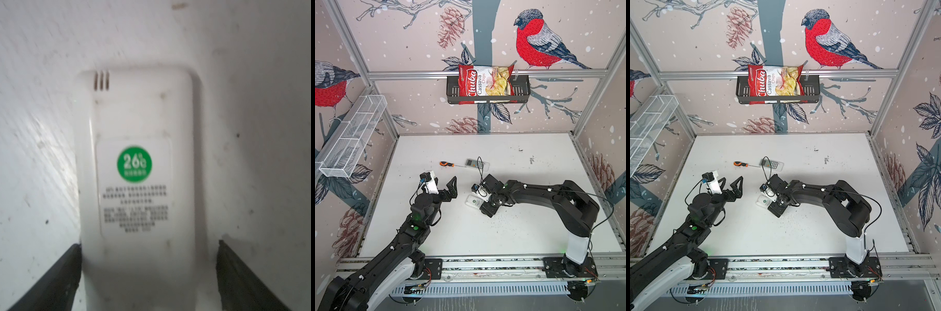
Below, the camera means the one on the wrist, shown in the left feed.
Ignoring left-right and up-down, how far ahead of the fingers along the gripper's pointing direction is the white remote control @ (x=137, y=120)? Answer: 0.011 metres.
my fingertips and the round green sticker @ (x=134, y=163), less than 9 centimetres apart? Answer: Yes.
